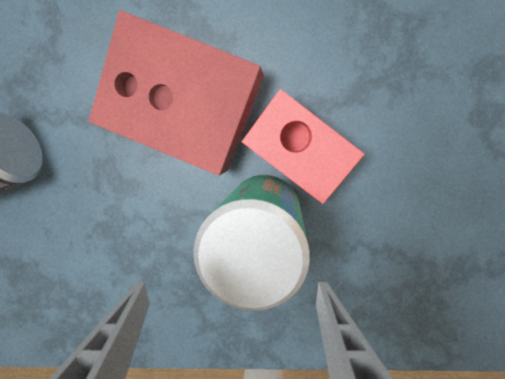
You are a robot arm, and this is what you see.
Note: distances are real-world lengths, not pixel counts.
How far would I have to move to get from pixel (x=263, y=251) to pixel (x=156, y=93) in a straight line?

About 16.6 centimetres

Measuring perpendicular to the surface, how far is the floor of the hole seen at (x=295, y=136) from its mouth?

About 3.0 centimetres

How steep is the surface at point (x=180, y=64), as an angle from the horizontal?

About 0°

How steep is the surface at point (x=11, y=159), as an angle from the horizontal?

About 90°

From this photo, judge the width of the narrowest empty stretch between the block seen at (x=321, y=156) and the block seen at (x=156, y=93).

About 0.8 centimetres

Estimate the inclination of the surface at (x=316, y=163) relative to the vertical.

About 90°

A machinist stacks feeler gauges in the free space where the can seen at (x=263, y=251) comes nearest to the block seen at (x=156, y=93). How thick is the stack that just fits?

About 1.7 centimetres

